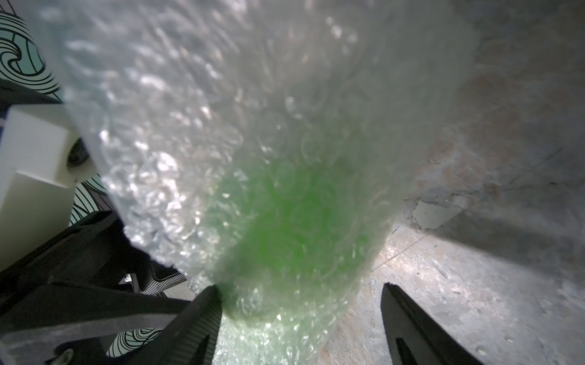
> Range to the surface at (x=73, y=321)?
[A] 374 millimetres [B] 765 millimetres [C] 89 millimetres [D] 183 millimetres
[C]
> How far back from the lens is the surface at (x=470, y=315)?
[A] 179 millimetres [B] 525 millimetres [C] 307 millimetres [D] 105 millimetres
[D]
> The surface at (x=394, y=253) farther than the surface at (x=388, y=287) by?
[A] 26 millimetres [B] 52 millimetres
[A]
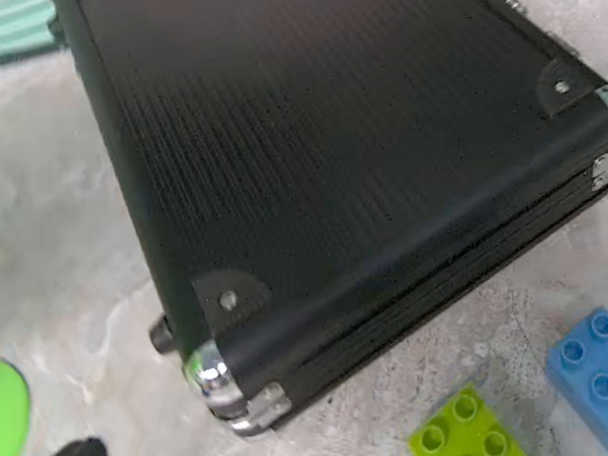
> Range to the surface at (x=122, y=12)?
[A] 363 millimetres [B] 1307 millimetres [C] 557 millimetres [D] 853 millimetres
[A]
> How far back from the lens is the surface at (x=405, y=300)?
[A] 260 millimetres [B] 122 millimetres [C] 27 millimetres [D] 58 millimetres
[A]
